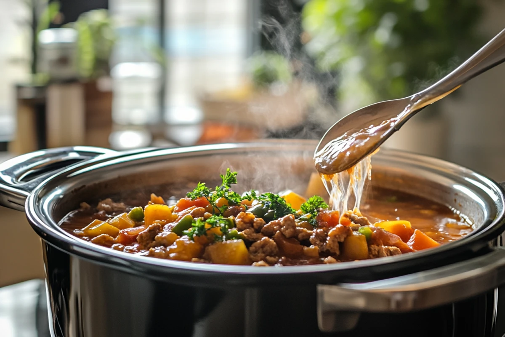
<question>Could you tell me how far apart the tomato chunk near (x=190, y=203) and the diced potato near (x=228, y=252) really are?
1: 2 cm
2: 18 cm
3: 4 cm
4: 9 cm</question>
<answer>4</answer>
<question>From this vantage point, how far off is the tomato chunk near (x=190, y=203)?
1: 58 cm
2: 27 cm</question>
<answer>1</answer>
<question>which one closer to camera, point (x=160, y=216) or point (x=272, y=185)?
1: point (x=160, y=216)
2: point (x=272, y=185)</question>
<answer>1</answer>
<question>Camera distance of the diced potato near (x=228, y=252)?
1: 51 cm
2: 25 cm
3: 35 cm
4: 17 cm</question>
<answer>1</answer>
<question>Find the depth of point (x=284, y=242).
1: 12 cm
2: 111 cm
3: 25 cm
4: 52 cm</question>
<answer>4</answer>
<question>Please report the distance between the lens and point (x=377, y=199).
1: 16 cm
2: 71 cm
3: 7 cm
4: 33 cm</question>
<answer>2</answer>
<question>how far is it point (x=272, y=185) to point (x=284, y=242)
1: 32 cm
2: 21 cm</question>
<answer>2</answer>
